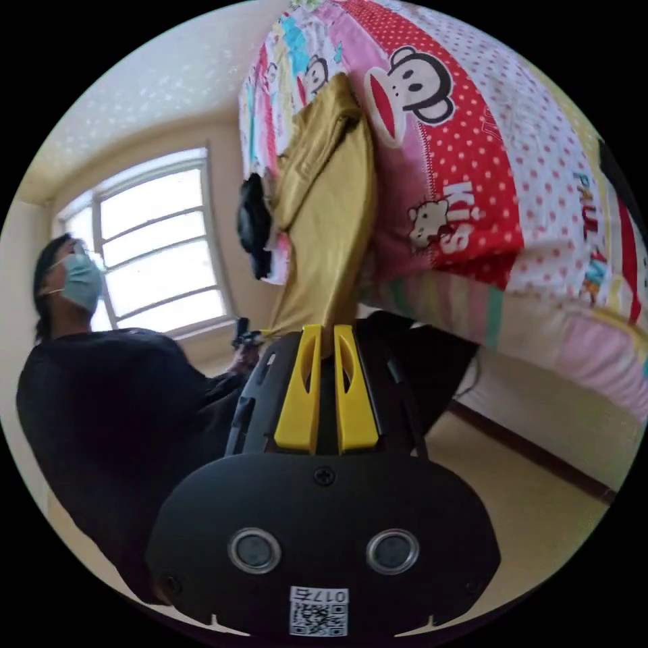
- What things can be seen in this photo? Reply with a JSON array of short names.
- ["gripper", "golden-brown garment", "patterned bedding", "person", "face mask", "window", "QR code label"]
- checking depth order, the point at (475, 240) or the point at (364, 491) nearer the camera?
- The point at (364, 491)
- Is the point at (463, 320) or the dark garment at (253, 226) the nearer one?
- The point at (463, 320)
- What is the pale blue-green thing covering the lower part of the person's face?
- A face mask
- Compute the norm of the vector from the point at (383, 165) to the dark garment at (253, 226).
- 637mm
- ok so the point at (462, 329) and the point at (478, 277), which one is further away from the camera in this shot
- The point at (462, 329)
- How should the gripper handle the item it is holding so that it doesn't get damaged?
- Grip it gently and avoid yanking it
